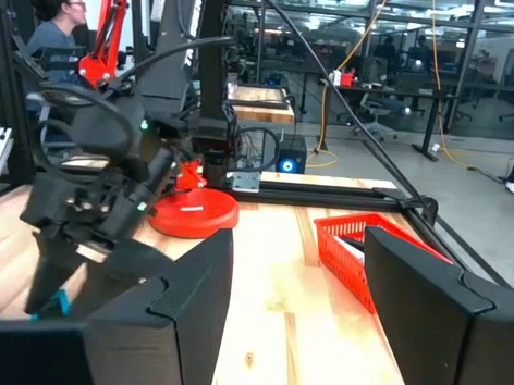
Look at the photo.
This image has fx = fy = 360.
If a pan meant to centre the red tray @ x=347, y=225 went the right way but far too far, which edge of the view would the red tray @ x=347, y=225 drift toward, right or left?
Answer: Left.
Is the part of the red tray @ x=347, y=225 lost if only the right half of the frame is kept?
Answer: No.
